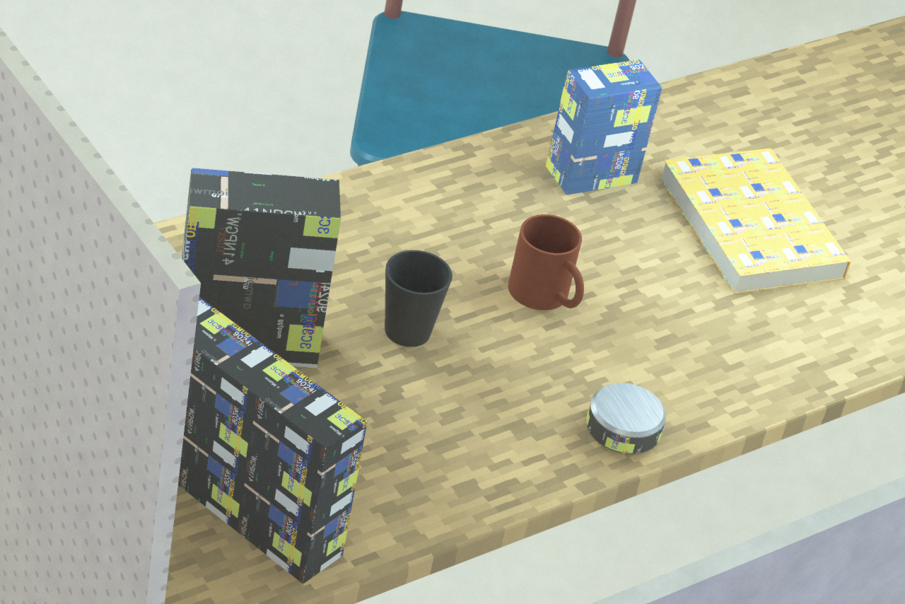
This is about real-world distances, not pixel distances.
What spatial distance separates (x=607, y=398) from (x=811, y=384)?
274 mm

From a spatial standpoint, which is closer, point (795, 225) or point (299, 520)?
point (299, 520)

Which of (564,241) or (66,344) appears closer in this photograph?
(66,344)

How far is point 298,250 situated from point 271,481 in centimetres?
28.7

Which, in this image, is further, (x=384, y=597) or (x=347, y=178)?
(x=384, y=597)

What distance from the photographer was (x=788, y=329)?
280.1 cm

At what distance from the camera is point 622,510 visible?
3.816 m

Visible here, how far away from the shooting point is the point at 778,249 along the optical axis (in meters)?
2.867

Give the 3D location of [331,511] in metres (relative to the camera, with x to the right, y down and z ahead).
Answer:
(-0.120, 0.208, 2.341)

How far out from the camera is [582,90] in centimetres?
284.4

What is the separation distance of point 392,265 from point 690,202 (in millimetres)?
457

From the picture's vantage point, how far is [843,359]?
277.6cm

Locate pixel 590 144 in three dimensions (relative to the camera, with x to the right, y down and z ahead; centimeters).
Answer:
(16.8, -19.2, 288.5)

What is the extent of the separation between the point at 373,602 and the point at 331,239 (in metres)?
1.204

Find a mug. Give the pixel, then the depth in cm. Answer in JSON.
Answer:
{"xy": [546, 264], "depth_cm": 271.1}

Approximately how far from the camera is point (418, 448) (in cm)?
255.5

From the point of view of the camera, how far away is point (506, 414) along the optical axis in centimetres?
261.6

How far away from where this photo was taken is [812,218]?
2923mm
